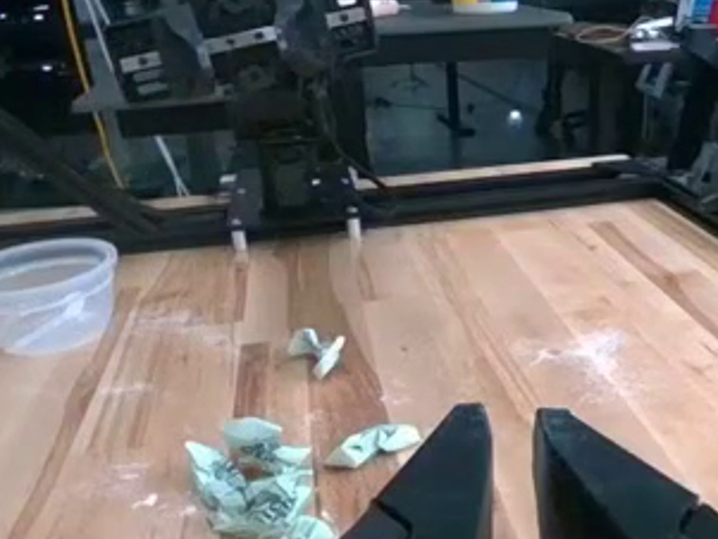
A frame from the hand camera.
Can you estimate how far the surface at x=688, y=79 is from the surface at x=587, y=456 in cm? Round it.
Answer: Roughly 285 centimetres in a straight line.
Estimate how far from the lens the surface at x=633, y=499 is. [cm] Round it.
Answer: The depth is 7 centimetres.
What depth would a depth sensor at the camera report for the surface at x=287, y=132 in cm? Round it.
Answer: Roughly 72 centimetres from the viewpoint.
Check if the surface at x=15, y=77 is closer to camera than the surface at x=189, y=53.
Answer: Nope.
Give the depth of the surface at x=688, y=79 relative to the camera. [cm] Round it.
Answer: About 261 centimetres.
